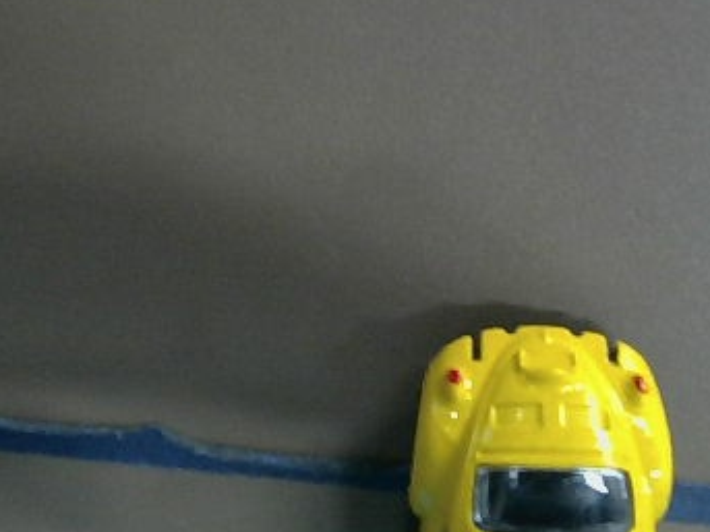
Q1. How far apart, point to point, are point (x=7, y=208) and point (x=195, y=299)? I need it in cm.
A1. 3.8 cm

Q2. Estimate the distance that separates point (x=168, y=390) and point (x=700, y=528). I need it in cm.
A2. 11.1 cm

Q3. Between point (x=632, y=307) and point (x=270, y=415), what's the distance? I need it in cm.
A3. 7.4 cm

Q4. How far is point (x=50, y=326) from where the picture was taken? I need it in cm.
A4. 18.9 cm

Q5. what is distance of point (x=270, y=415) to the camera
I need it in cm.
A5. 19.1 cm

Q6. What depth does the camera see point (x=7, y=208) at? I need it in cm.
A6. 18.2 cm

